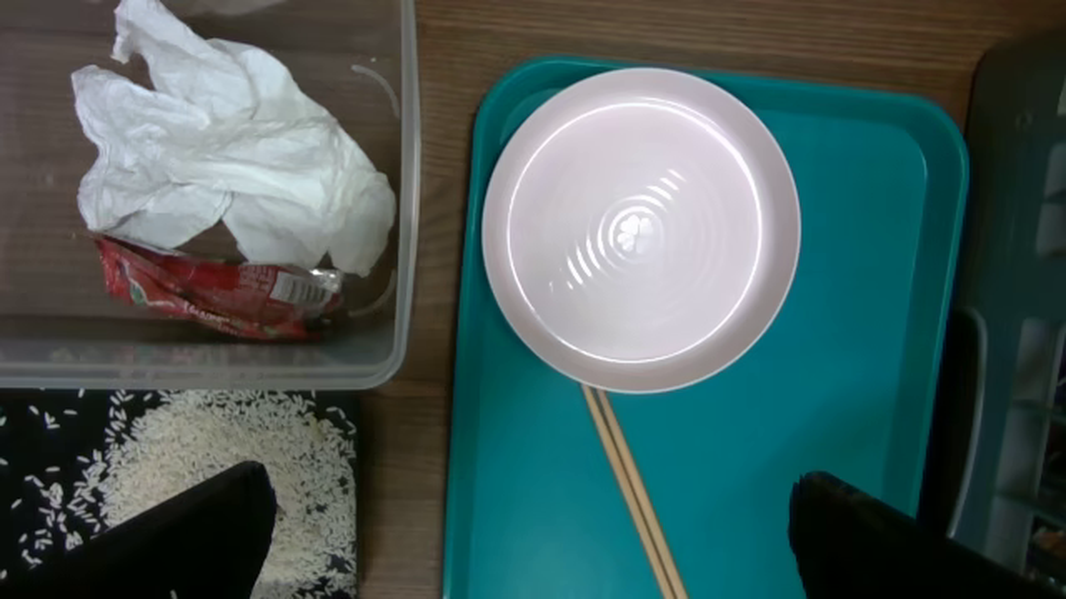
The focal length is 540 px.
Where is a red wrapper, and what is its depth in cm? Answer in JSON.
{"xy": [254, 300], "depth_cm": 30.2}
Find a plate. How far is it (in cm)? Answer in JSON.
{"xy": [642, 215], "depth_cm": 32.7}
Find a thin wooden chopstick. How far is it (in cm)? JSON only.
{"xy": [617, 448], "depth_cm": 34.5}
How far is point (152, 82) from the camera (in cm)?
30.0
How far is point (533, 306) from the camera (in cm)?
32.4
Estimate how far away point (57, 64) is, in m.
0.298
